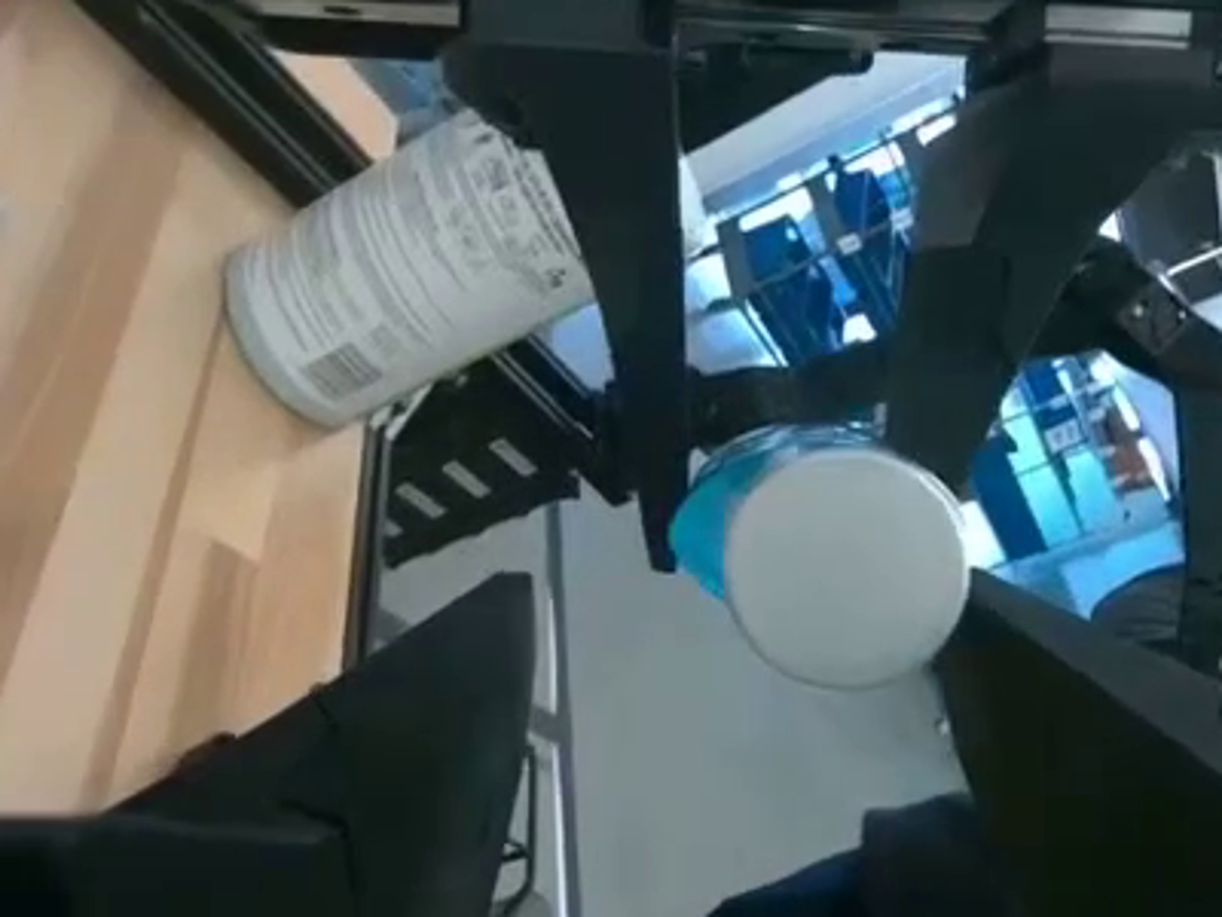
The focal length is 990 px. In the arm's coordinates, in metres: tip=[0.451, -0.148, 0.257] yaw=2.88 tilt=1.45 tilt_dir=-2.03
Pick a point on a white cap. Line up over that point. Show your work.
White cap: at (844, 542)
Going straight down, the gripper lands at: (733, 604)
Error right in the picture ≈ -0.008 m, after correcting for the viewing angle (in raw pixels, the point is right of the landing spot)
Error up in the picture ≈ -0.007 m, after correcting for the viewing angle (in raw pixels, the point is above the landing spot)
Picture right, in the arm's axes = (cos(yaw), sin(yaw)) = (cos(2.88), sin(2.88)) = (-0.966, 0.259)
Picture up, in the arm's axes = (-sin(yaw), cos(yaw)) = (-0.259, -0.966)
Move = error right × picture right + error up × picture up = -0.008 × (-0.966, 0.259) + (-0.007) × (-0.259, -0.966) = (0.010, 0.005) m
Goal = tip + move = (0.451, -0.148) + (0.010, 0.005) = (0.461, -0.143) m
Length of the move = √(0.010² + 0.005²) = 0.011 m
Lined up before moving (within 0.02 m)? 0.011 < 0.02, so yes
